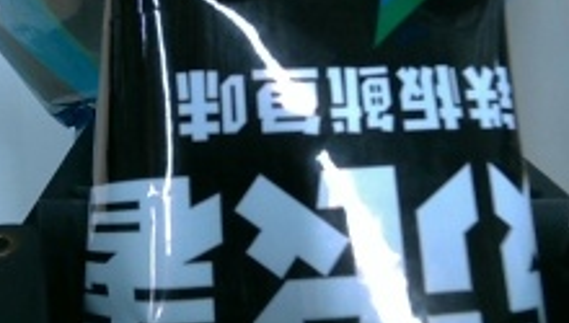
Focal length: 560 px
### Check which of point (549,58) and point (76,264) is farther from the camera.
Point (549,58)

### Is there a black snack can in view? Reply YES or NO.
YES

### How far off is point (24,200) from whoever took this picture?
7.4 inches

